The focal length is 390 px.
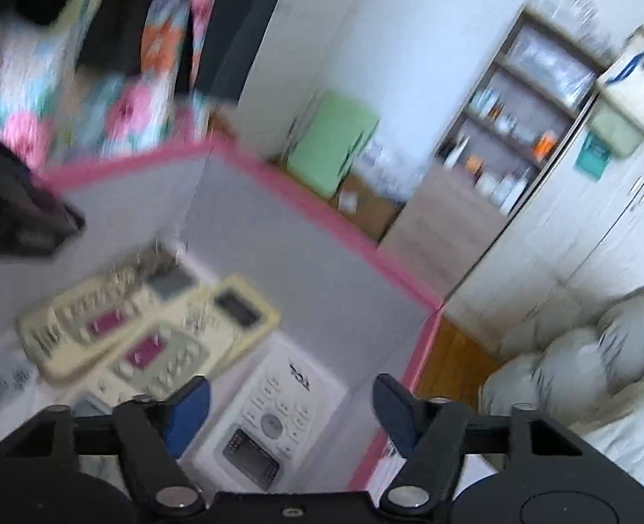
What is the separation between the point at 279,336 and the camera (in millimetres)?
312

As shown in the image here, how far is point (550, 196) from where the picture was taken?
1.532 metres

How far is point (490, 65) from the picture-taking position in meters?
1.540

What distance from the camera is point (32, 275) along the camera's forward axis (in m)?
0.185

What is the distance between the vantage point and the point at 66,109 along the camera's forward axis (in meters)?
0.690

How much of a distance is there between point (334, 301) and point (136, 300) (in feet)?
0.465

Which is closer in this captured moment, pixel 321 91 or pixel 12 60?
pixel 12 60

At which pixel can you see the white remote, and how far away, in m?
[271, 415], 0.248 m

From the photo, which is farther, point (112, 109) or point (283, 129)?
point (283, 129)

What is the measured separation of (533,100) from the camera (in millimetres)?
1591

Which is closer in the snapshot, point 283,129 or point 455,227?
point 455,227

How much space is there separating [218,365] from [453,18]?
211.4 centimetres

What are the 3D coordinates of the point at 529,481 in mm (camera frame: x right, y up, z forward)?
(38, -38, 56)

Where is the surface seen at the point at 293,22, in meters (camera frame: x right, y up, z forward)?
(-0.112, 1.128, 1.608)

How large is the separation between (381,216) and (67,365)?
6.459 feet

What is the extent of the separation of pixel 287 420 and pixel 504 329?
1.832 m

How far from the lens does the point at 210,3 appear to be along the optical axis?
79.1cm

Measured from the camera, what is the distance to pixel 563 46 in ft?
4.355
